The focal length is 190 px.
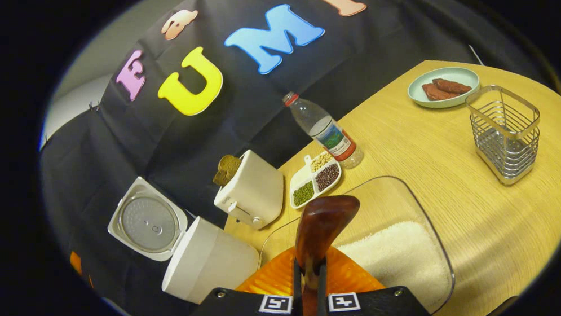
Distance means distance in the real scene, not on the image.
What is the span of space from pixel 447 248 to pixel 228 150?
2.842 ft

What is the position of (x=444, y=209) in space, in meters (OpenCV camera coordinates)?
(0.221, 0.077, 0.161)

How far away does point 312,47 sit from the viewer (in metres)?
0.606

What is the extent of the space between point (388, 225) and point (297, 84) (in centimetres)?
66.2

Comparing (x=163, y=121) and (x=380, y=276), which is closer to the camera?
(x=380, y=276)

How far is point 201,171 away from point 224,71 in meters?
0.572

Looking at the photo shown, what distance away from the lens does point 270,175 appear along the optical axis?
1.852 ft

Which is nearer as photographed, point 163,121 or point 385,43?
point 385,43

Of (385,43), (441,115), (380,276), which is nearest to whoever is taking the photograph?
(380,276)

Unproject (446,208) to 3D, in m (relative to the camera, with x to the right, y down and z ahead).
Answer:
(0.222, 0.075, 0.158)

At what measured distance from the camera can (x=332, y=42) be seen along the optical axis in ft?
1.907

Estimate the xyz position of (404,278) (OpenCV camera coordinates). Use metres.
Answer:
(0.145, 0.168, 0.133)

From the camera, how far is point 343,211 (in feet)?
0.242

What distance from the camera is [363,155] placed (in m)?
0.383

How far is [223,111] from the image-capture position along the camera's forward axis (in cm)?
76.9

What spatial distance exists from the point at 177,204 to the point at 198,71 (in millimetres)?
876

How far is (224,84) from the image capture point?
0.718 m

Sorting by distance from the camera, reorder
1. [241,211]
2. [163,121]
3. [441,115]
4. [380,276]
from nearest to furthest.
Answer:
[380,276]
[441,115]
[241,211]
[163,121]

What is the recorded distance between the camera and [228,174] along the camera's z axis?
0.483m

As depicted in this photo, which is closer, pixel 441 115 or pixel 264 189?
pixel 441 115

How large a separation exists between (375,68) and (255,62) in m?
0.506

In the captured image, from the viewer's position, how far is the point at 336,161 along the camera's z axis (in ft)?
1.428

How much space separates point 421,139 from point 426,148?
3.2 centimetres
